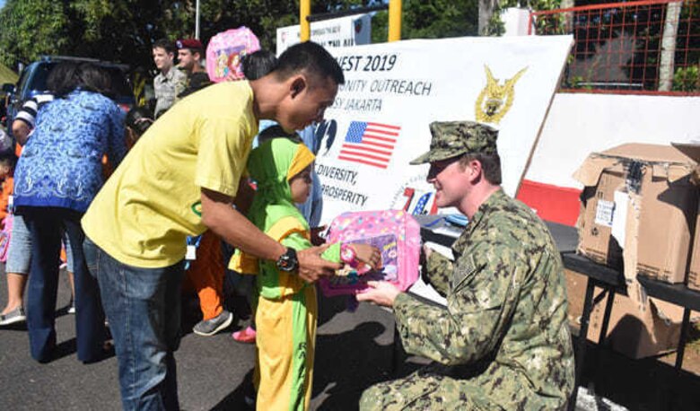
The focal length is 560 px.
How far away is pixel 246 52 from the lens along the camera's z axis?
4.29 m

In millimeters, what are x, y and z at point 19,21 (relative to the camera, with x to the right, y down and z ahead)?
(-14731, -8175, 25078)

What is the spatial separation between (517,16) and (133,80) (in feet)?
58.0

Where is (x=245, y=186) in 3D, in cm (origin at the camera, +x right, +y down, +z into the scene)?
(-47, -9, 254)

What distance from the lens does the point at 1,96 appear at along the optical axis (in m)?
20.0

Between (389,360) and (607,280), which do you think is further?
(389,360)

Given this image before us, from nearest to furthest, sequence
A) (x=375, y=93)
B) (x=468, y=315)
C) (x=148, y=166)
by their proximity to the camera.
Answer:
(x=468, y=315)
(x=148, y=166)
(x=375, y=93)

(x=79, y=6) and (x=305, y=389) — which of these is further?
(x=79, y=6)

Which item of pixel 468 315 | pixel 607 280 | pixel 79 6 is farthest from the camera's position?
pixel 79 6

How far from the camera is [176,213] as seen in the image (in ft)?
6.72

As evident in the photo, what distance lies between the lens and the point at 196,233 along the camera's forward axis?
2.14 metres

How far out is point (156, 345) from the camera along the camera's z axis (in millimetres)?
2217

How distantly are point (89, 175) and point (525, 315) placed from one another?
259 centimetres

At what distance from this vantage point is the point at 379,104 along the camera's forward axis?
4598 millimetres

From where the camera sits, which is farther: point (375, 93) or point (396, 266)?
point (375, 93)

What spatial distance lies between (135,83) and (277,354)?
19.5m

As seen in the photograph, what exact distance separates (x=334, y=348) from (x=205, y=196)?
2222 millimetres

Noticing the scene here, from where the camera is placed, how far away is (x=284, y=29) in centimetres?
782

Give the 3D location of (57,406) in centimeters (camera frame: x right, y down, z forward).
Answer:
(-160, 110, 307)

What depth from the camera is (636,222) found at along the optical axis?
2.29 meters

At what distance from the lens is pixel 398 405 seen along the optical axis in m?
1.86

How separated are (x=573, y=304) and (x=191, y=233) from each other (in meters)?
3.64

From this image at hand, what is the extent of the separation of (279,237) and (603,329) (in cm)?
213
